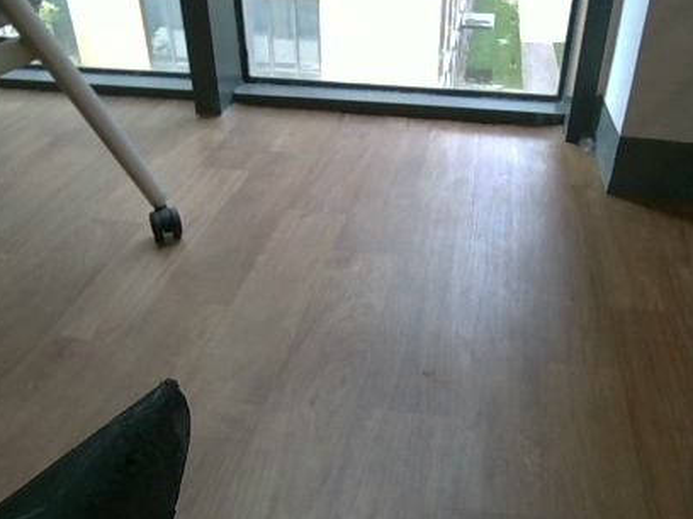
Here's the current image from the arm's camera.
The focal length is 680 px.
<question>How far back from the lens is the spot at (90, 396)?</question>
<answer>Its depth is about 79.9 cm.</answer>
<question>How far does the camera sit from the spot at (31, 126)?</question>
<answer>157.4 cm, roughly.</answer>
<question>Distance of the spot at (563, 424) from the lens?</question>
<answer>About 72.6 cm from the camera.</answer>
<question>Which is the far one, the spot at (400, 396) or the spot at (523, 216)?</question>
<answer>The farther one is the spot at (523, 216).</answer>
